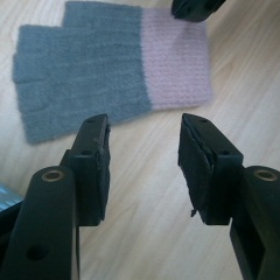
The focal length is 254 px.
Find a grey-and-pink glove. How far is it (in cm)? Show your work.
Position in the image: (109, 67)
Opposite edges: (14, 81), (205, 36)
Apparent span = sqrt((205 - 14)**2 + (81 - 36)**2) = 196 px
True span ~ 16.4 cm
Depth = focal length * true span / apparent span = 254 * 16.4 / 196 = 21.3 cm
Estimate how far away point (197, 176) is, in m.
0.090
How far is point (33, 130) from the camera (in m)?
0.193
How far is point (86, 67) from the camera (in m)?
0.203
